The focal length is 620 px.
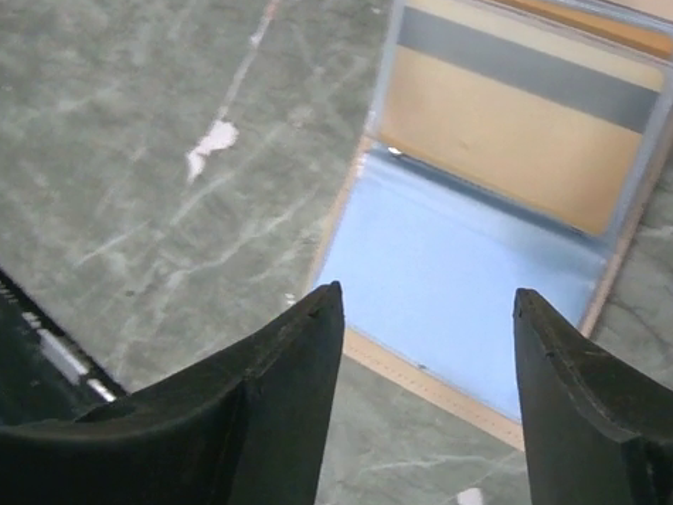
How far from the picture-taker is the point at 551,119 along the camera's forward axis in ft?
0.582

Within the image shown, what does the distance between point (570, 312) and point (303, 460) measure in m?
0.111

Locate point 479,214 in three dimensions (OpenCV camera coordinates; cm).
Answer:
(4.9, -1.3, 20.6)

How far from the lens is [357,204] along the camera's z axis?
9.02 inches

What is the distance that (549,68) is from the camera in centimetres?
17.2

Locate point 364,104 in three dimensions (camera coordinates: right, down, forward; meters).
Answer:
(0.011, -0.056, 0.234)

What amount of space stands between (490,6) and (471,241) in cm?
7.7

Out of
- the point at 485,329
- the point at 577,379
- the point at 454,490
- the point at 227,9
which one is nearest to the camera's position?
the point at 577,379

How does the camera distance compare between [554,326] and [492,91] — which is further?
[492,91]

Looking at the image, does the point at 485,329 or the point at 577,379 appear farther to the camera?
the point at 485,329

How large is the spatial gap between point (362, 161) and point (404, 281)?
47 millimetres

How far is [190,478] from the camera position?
0.226 ft

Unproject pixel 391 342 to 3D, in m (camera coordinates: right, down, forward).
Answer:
(0.020, 0.032, 0.221)

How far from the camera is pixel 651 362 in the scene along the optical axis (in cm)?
18.7

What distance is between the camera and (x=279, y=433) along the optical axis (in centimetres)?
10.0

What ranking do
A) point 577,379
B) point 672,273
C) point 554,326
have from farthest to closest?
point 672,273 > point 554,326 > point 577,379

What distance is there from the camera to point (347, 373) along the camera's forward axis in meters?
0.246

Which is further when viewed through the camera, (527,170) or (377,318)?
(377,318)

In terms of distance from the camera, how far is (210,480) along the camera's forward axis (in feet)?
0.243

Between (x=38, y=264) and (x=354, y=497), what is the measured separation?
197mm

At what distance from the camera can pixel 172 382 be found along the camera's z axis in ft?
0.312

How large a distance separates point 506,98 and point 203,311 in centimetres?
16.4

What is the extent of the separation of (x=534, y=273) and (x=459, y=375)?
0.143 ft
